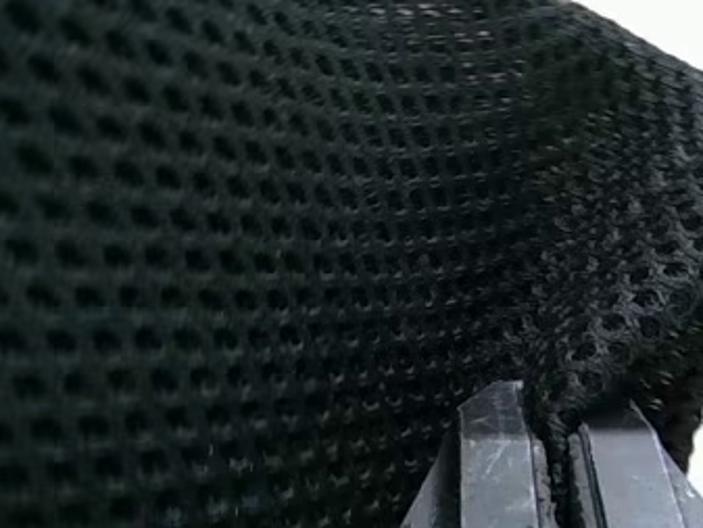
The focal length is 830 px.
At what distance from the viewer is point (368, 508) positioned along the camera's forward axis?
0.310ft

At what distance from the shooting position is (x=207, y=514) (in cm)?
8.2

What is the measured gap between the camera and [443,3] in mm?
107

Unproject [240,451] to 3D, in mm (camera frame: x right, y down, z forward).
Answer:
(-11, 19, 85)

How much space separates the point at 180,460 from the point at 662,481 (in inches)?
1.75

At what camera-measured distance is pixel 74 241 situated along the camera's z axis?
78 mm

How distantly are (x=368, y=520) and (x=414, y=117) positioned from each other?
0.05m

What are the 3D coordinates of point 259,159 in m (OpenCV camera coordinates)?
(-0.009, -0.011, 0.091)

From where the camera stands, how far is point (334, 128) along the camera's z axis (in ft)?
0.32

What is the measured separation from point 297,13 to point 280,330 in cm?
3.5

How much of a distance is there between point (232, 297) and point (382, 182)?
0.03 m

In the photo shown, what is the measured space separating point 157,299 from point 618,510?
0.151 ft

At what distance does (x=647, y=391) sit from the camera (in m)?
0.08

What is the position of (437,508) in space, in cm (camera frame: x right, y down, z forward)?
(0.7, 2.1, 6.9)

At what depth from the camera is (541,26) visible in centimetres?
10.9

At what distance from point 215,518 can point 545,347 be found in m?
0.04

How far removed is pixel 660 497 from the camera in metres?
0.07

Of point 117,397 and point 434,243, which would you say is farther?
point 434,243

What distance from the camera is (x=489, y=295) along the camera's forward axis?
0.334 ft

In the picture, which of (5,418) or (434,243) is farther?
(434,243)
